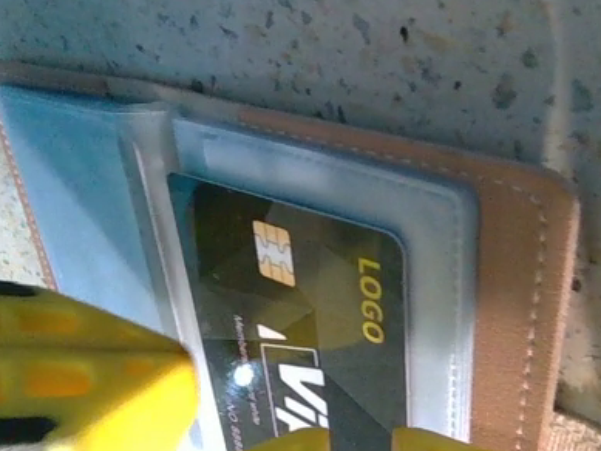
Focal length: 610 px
- Of the card holder at (519,258) and the black card at (303,305), which has the smaller depth? Tell me briefly.
- The card holder, by the look of it.
- Calculate the distance from the card holder at (519,258) to the point at (498,221). Tell me briefly.
- About 6 mm.
- Camera-to-point at (144,305) range? Tell me briefly.
- That's 145 mm.
- What is the distance between the camera and the point at (498,221)? Tell me briefly.
- Approximately 76 mm.
- Along the viewing direction, how far away is the point at (513,244)? Tell me briefly.
- Around 76 mm.
- What's the camera depth reading for the point at (84,217)? Tell me briefly.
- The depth is 146 mm.
